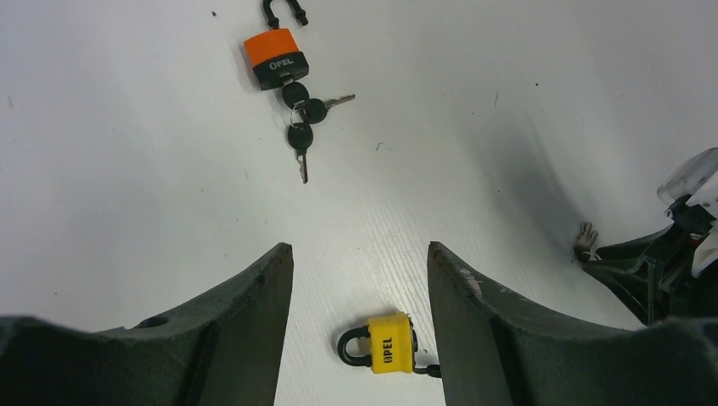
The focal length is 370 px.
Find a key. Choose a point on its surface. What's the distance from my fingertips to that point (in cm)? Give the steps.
Where the fingertips would meet: at (360, 250), depth ≈ 14.9 cm
Key: at (300, 134), depth ≈ 32.6 cm
Forward = object depth - fingertip depth = 32.6 - 14.9 = 17.7 cm
Right of the fingertips ≈ -5.6 cm
Down from the fingertips ≈ -8.0 cm
Straight-line distance = √(forward² + right² + down²) = √(17.7² + (-5.6)² + (-8.0)²) = 20.2 cm
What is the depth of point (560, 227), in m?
0.380
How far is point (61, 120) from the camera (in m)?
0.290
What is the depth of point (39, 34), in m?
0.291
